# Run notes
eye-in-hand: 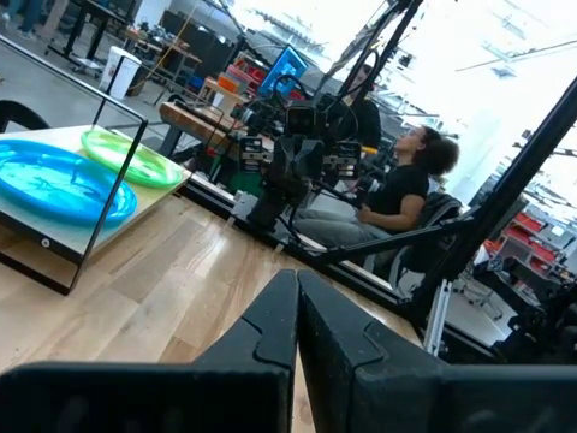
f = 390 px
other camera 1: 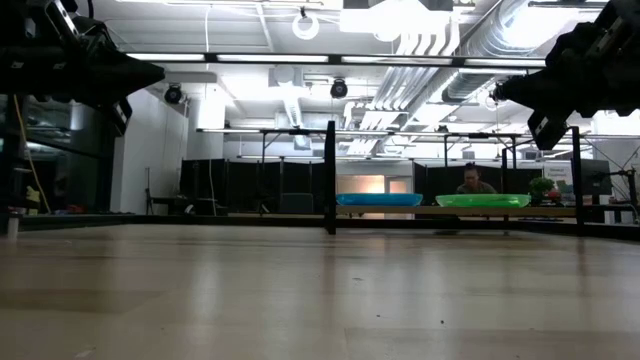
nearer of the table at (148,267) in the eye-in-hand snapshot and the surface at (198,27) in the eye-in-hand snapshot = the table at (148,267) in the eye-in-hand snapshot
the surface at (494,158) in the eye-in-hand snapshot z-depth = 4.73 m
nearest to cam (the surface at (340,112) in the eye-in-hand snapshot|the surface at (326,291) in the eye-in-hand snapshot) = the surface at (326,291) in the eye-in-hand snapshot
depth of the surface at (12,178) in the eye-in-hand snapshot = 0.36 m
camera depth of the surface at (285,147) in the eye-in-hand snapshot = 0.59 m
